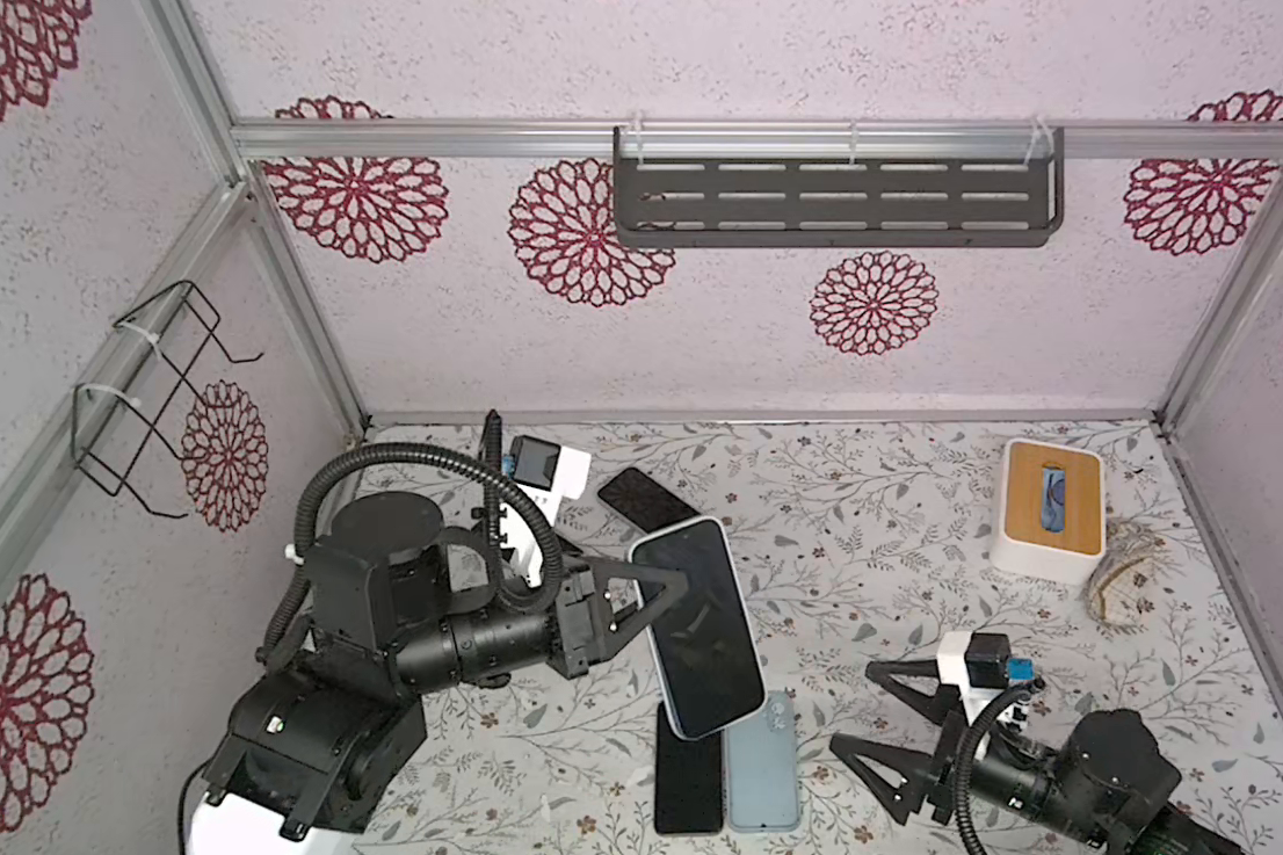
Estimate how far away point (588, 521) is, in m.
1.118
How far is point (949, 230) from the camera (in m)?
0.956
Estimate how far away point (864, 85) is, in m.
0.917
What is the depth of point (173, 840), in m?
0.416
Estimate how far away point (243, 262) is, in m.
1.010
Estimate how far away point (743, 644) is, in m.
0.622
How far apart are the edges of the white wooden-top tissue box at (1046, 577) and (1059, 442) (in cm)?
18.9
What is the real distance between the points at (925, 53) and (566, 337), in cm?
56.1
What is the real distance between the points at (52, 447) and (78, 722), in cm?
24.3
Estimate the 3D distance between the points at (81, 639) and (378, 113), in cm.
59.8
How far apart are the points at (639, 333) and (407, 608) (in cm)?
76.5
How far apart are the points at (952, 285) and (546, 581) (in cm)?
80.6
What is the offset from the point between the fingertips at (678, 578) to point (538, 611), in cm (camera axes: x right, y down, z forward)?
-8.1, 1.4, -6.8
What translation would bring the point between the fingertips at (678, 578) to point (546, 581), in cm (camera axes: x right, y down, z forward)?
-7.3, -0.5, -8.1
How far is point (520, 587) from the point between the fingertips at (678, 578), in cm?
11.3
